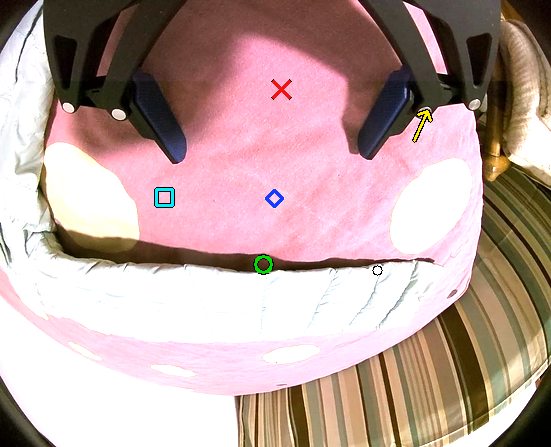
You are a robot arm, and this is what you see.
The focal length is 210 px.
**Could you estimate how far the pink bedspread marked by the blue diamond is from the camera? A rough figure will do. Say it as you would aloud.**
One hundred thirty-two millimetres

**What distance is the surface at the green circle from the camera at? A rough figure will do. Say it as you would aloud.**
One hundred sixty-seven millimetres

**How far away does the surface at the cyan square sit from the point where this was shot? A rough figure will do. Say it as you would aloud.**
One hundred twenty-one millimetres

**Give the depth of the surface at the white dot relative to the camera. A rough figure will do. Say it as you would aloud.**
One hundred seventy-eight millimetres

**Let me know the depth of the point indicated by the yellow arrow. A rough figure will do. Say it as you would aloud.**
Sixty-one millimetres

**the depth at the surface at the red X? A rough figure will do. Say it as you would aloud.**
Ninety-three millimetres

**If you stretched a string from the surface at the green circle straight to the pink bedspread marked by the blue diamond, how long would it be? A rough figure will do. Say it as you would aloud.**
Sixty-one millimetres

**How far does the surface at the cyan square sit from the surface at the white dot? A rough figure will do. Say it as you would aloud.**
One hundred eighty-nine millimetres

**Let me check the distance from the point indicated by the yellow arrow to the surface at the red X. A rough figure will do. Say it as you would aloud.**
Seventy-two millimetres

